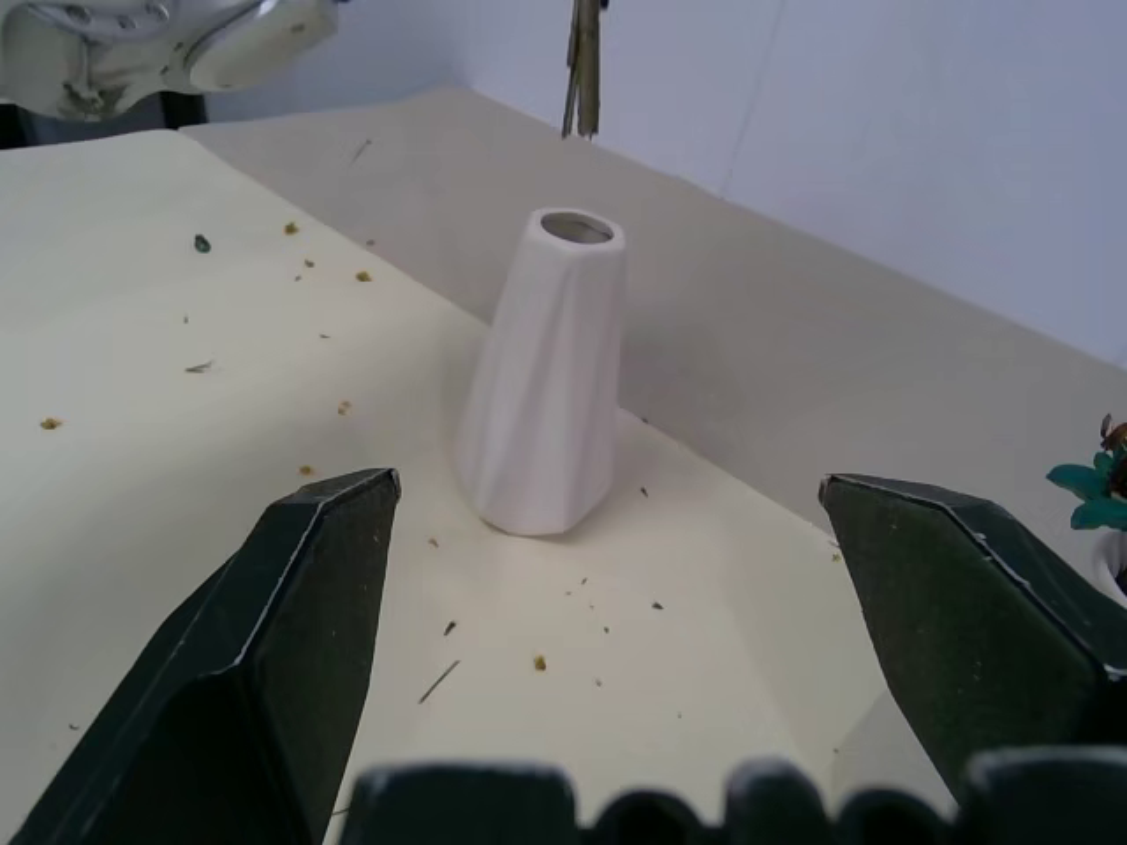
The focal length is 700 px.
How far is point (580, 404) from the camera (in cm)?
30.1
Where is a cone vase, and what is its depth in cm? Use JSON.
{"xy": [545, 377], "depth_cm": 29.2}
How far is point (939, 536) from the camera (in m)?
0.076
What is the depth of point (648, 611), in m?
0.325
